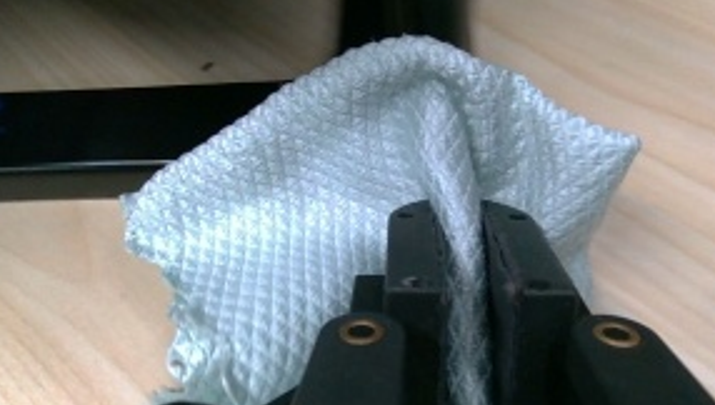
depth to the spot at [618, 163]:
9.9 centimeters.
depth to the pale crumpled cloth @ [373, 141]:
10.3 centimeters.
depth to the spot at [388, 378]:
6.0 centimeters.
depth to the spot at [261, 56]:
17.4 centimeters.
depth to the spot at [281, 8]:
18.5 centimeters.
